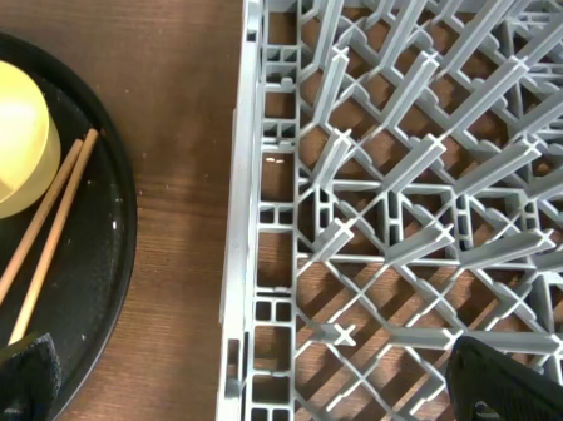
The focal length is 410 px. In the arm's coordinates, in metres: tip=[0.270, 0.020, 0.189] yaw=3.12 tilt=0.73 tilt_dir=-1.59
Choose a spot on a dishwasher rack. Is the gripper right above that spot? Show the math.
Dishwasher rack: pixel (472, 246)
Spot straight below the gripper: (246, 345)
Offset right in the image ≈ 0.160 m
Offset up in the image ≈ 0.065 m
Image right, in the arm's axes = (cos(yaw), sin(yaw)) = (cos(3.12), sin(3.12)) = (-1.000, 0.022)
Image up, in the arm's axes = (-sin(yaw), cos(yaw)) = (-0.022, -1.000)
Move = offset right × image right + offset up × image up = 0.160 × (-1.000, 0.022) + 0.065 × (-0.022, -1.000) = (-0.161, -0.061) m
Target = tip + move = (0.270, 0.020) + (-0.161, -0.061) = (0.109, -0.041) m
Length of the move = √((-0.161)² + (-0.061)²) = 0.172 m
Lined up (within 0.02 m)? 0.172 ≥ 0.02, so no
